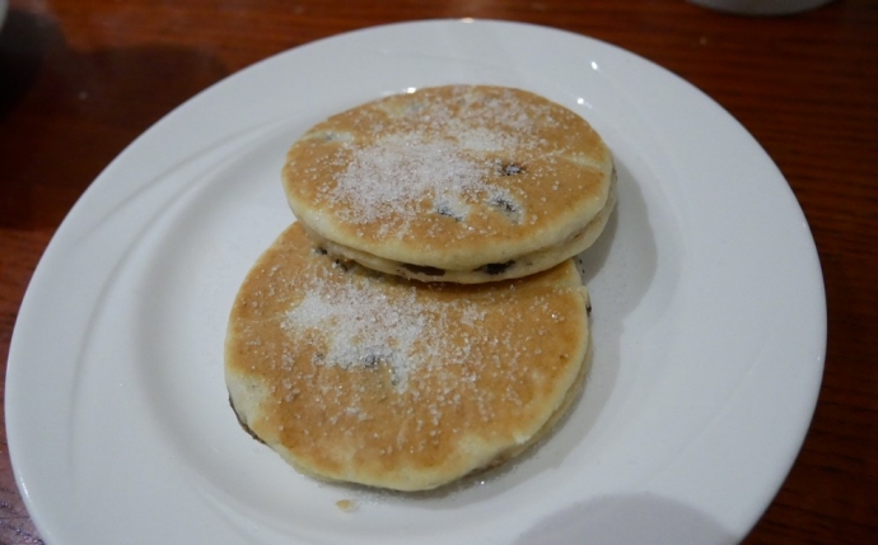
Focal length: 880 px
Question: What's the physical length of the round griddle cake @ [398, 366]? Reply in plain English.
Answer: I make the round griddle cake @ [398, 366] about 7.9 cm.

Question: Let me know the depth of the round griddle cake @ [398, 366]. Reply in plain English.
Answer: 19.4 cm or so.

